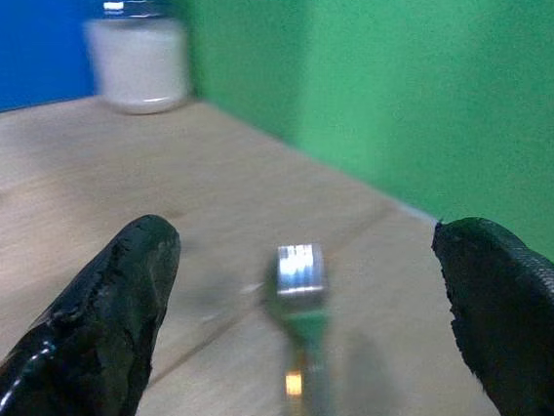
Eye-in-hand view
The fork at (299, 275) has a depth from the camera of 25.4 centimetres.
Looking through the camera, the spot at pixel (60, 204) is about 33.0 centimetres away.
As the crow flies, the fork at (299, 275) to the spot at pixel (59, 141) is 31.0 centimetres.
